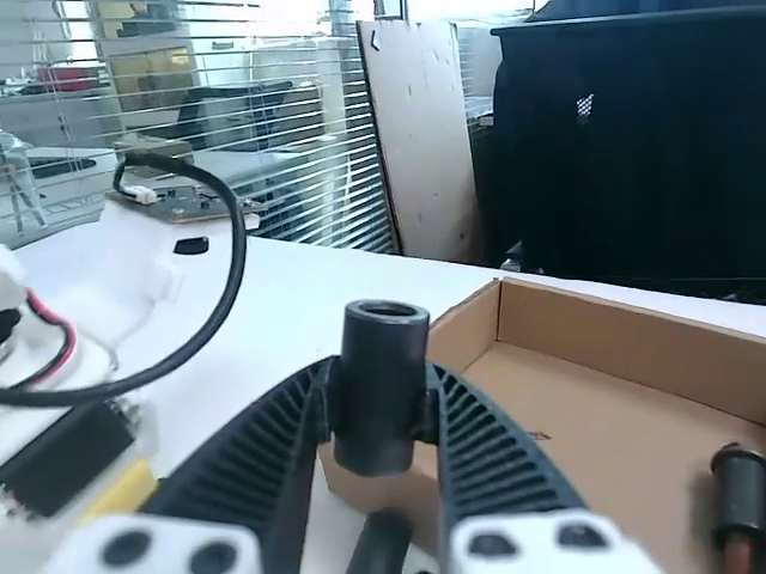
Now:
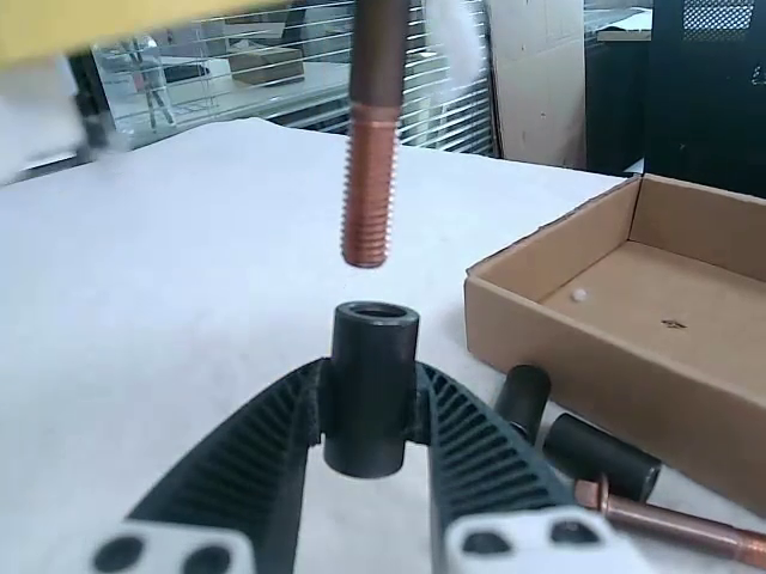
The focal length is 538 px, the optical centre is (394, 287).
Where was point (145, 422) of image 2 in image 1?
out of view
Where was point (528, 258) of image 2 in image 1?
hidden
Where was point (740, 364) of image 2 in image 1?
[606, 478]
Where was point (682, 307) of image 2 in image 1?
[549, 415]
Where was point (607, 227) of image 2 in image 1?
[473, 333]
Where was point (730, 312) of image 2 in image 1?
[595, 417]
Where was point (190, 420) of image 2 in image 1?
out of view
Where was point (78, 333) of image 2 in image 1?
out of view
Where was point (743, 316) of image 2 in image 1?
[607, 420]
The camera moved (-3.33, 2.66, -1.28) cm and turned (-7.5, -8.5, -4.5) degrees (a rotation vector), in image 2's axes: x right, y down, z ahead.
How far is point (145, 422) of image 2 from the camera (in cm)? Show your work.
Same point in image 1: out of view, so can't triangulate
Depth ≈ 24.5 cm
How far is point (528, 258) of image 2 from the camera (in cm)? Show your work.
Same point in image 1: hidden, so can't triangulate
Depth ≈ 27.2 cm
